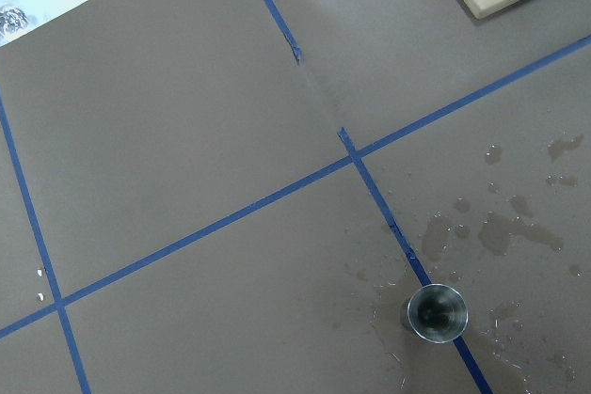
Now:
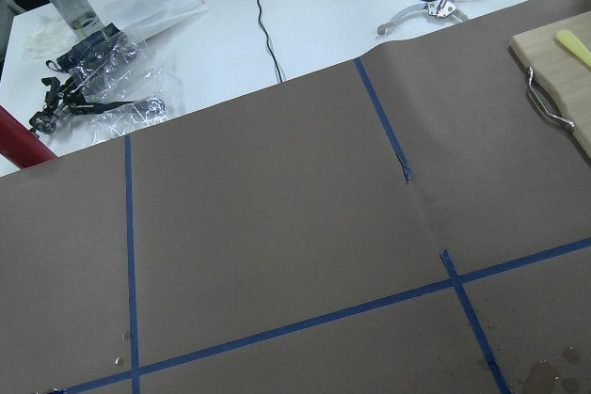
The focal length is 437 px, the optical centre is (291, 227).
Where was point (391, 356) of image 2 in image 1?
[303, 238]
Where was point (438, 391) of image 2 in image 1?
[349, 260]
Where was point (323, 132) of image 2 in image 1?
[204, 20]
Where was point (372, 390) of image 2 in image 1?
[290, 272]
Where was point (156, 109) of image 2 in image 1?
[15, 21]
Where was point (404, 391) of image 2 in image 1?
[319, 267]
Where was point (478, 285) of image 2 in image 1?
[376, 156]
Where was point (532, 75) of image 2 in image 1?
out of view
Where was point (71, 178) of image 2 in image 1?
out of view
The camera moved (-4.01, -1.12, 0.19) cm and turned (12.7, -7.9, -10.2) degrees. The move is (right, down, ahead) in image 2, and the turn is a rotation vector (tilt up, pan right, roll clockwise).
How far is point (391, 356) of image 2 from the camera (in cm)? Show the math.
Same point in image 1: (303, 238)
Lens distortion: small
With the camera's turn undone = (303, 238) rotated by (-12.7, 7.9, 10.2) degrees = (354, 345)
Disparity in x = 354 - 391 = -37 px
Pixels from centre = 354 - 291 = 63 px
Depth = (focal length · move right - pixels from centre · move ahead) / disparity = (437 · (-4.01) - 63 · 0.19) / (-37) = (-1752.37 - 11.97) / (-37) = -1764.34 / (-37) = 47.7 cm
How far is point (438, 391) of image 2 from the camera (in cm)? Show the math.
Same point in image 1: (349, 260)
Lens distortion: small
With the camera's turn undone = (349, 260) rotated by (-12.7, 7.9, 10.2) degrees = (400, 379)
Disparity in x = 400 - 438 = -38 px
Pixels from centre = 400 - 291 = 109 px
Depth = (focal length · move right - pixels from centre · move ahead) / disparity = (437 · (-4.01) - 109 · 0.19) / (-38) = (-1752.37 - 20.71) / (-38) = -1773.08 / (-38) = 46.7 cm
